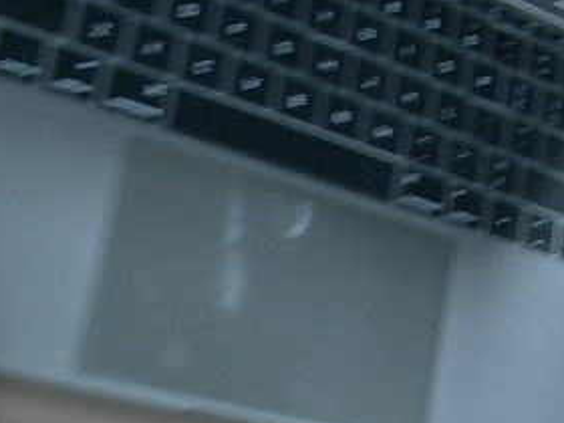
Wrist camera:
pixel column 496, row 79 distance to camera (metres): 0.38
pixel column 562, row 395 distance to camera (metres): 0.38
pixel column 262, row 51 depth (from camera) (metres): 0.34
